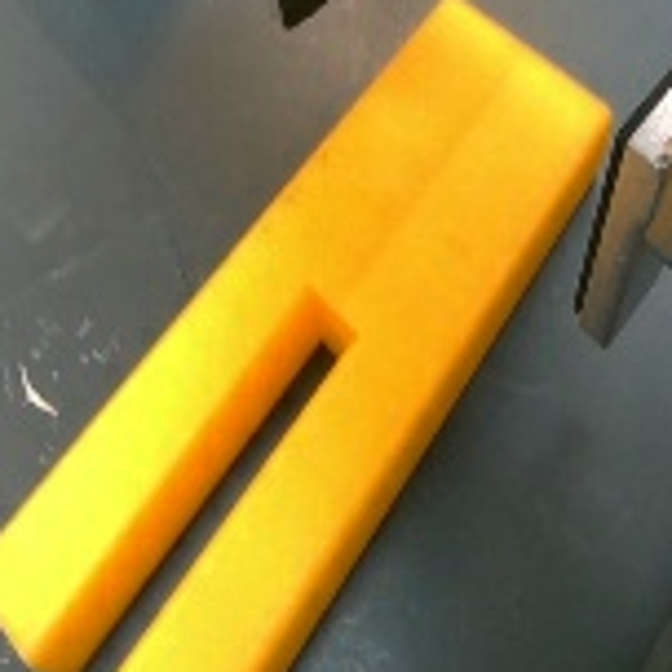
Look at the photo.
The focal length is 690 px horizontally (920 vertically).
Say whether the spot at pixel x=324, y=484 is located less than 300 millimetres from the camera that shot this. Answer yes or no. yes
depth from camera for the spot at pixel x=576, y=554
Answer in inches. 5.8 inches
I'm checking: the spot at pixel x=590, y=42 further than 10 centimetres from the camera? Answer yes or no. yes
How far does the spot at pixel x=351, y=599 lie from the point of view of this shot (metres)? 0.150 metres
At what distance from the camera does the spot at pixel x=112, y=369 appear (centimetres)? 17.5 centimetres
